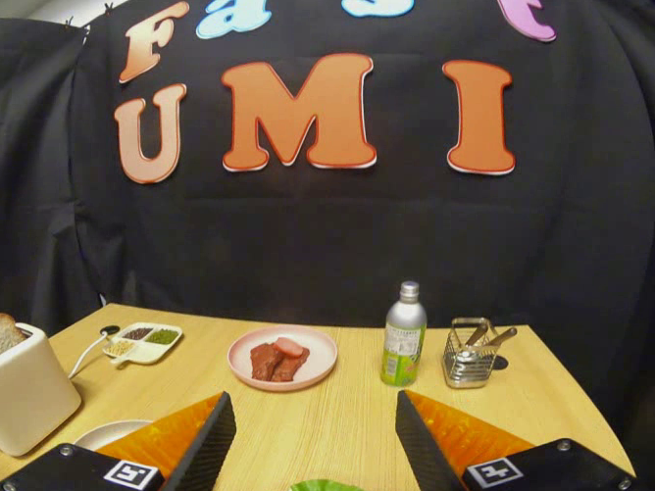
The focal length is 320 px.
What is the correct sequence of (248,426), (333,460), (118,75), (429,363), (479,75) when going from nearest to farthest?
(333,460), (248,426), (429,363), (479,75), (118,75)

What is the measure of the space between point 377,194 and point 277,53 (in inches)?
19.44

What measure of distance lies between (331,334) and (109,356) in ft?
1.615

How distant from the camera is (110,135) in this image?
0.865 meters

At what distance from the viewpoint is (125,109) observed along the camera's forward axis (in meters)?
0.824

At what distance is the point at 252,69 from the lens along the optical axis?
2.281ft

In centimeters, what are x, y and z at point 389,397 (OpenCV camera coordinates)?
(9.9, 26.9, 44.3)

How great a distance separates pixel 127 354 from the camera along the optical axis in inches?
20.74

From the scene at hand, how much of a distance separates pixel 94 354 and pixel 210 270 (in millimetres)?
430

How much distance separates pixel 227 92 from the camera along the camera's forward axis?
2.395 feet

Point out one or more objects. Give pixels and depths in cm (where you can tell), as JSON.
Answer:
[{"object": "wire holder", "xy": [473, 354]}, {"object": "small divided seasoning dish", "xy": [143, 341], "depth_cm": 58.7}, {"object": "pink plate", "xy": [320, 357], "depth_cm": 56.0}, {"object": "white toaster", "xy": [12, 388]}, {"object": "white plate", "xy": [106, 434], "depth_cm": 28.6}, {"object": "metal bottle", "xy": [403, 336], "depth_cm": 44.1}]

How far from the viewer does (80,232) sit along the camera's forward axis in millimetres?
957

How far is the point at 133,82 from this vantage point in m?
0.794

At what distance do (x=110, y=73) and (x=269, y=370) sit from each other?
1.239 meters

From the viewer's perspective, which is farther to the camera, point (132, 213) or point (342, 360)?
point (132, 213)

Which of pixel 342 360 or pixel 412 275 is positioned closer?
pixel 342 360

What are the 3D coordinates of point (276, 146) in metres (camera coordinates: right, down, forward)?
(-0.121, -0.274, 0.734)

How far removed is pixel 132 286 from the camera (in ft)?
3.321
